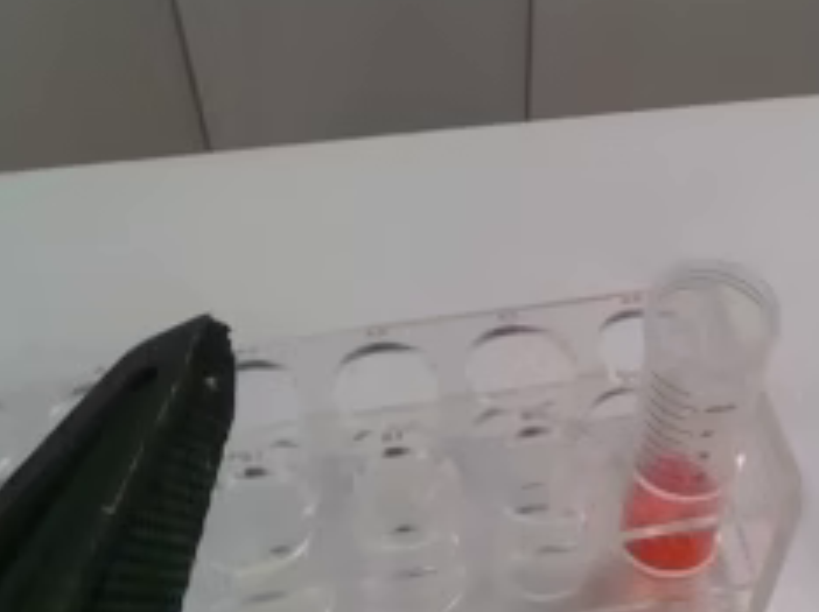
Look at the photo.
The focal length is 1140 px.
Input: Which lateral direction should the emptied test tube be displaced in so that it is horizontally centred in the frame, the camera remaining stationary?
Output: left
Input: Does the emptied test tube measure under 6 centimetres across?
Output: Yes
